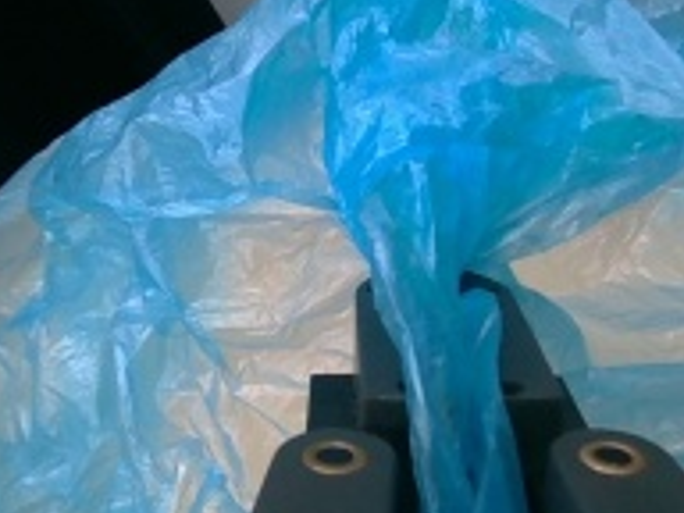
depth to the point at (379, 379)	3.4 inches.
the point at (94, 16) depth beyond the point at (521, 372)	58.9 inches.
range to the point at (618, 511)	2.5 inches.
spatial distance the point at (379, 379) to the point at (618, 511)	1.2 inches.
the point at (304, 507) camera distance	2.6 inches.
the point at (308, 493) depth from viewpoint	2.7 inches.
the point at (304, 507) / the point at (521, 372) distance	1.3 inches.
